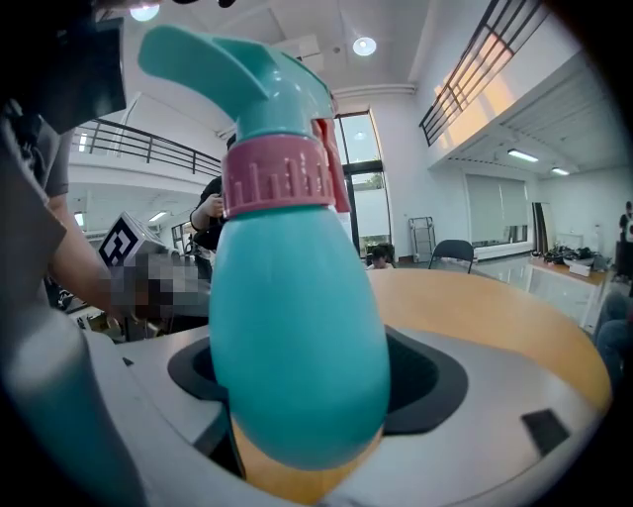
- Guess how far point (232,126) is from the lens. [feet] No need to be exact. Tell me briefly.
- Estimated at 12 feet.
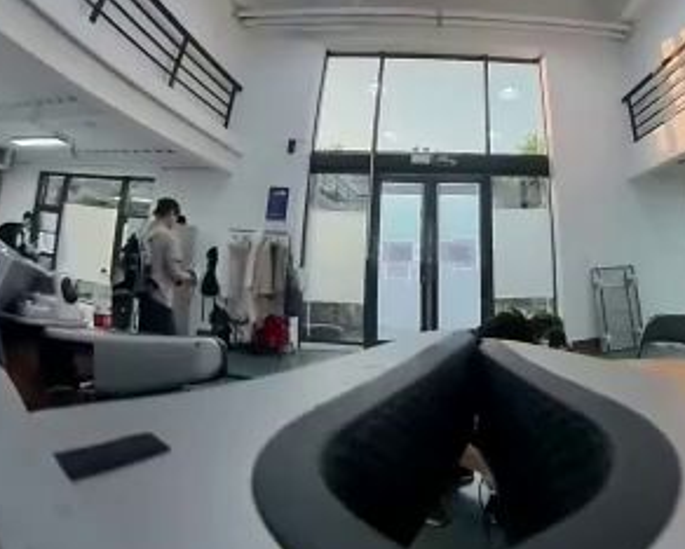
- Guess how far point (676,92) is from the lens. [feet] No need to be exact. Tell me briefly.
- Estimated at 8 feet.
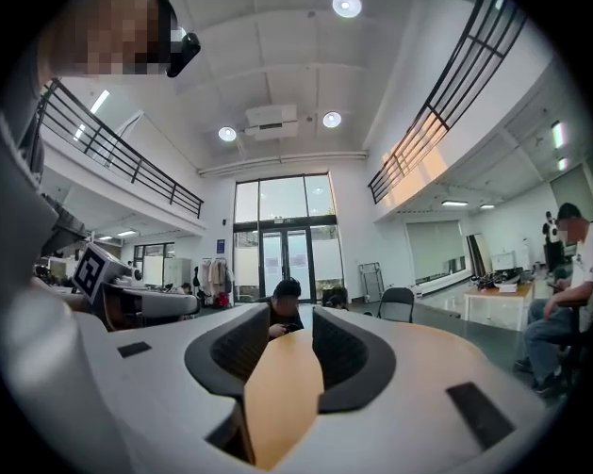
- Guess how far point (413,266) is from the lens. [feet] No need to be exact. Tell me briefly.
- Estimated at 12 feet.
